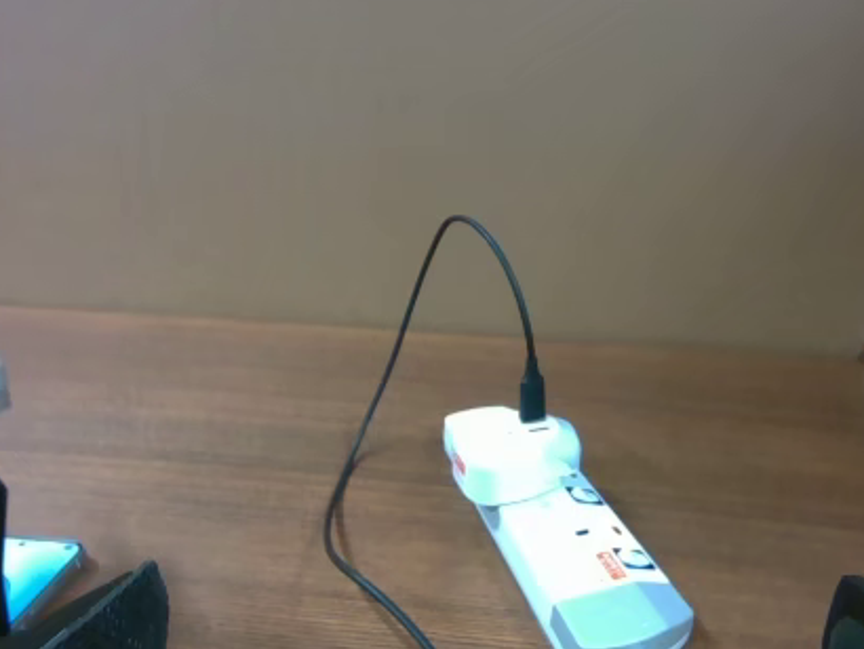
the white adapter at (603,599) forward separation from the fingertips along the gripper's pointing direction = 0.17 m
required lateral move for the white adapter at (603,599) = right
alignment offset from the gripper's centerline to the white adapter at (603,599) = 0.05 m to the right, 0.16 m down
